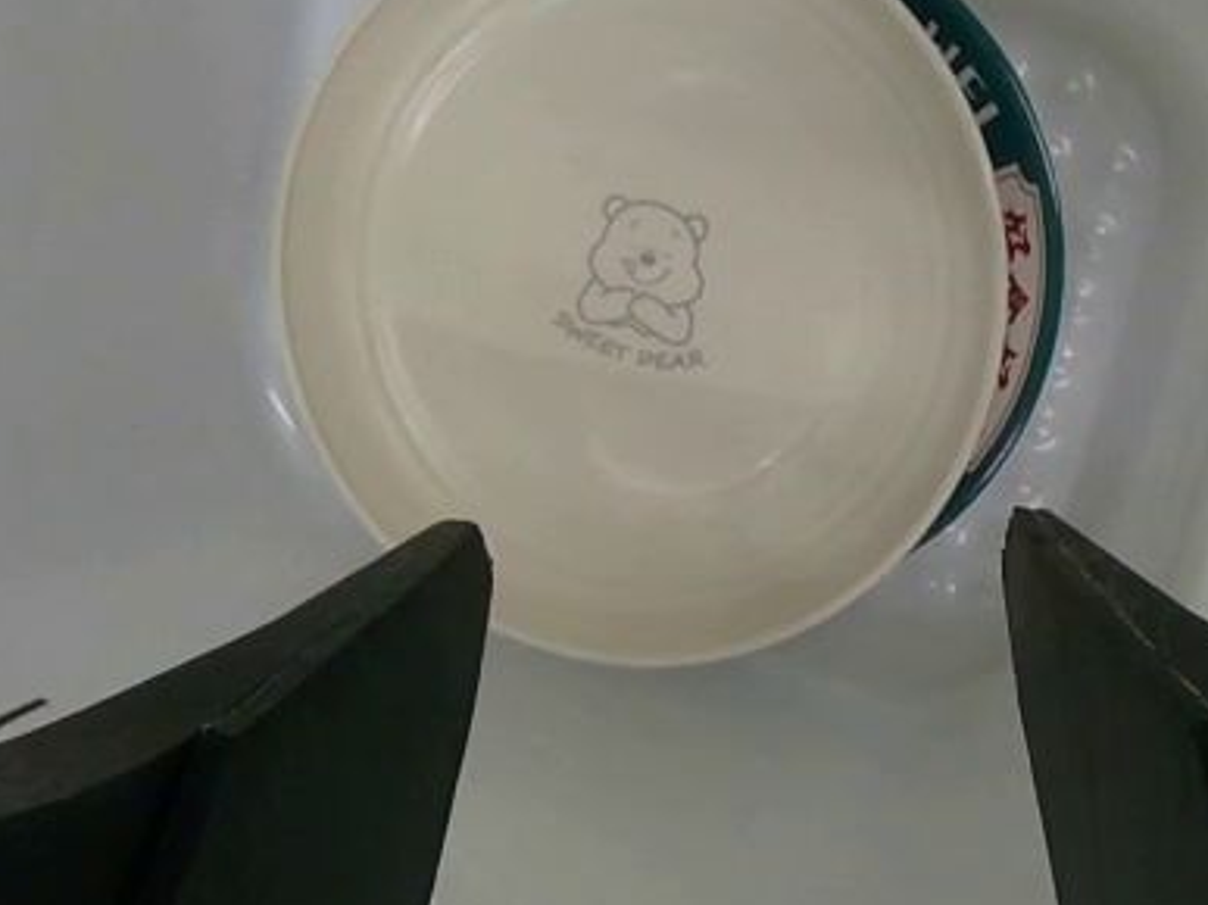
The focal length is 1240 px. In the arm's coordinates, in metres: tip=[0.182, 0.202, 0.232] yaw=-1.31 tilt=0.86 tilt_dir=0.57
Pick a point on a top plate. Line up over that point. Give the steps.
Top plate: at (644, 232)
Going straight down, the gripper lands at: (979, 421)
Error right in the picture ≈ -0.092 m
Error up in the picture ≈ 0.047 m
Picture right, in the arm's axes = (cos(yaw), sin(yaw)) = (cos(-1.31), sin(-1.31)) = (0.258, -0.966)
Picture up, in the arm's axes = (-sin(yaw), cos(yaw)) = (0.966, 0.258)
Move = error right × picture right + error up × picture up = -0.092 × (0.258, -0.966) + 0.047 × (0.966, 0.258) = (0.022, 0.101) m
New position = tip + move = (0.182, 0.202) + (0.022, 0.101) = (0.204, 0.303) m
Length of the move = √(0.022² + 0.101²) = 0.103 m
Lined up before moving (within 0.02 m)? 0.103 ≥ 0.02, so no
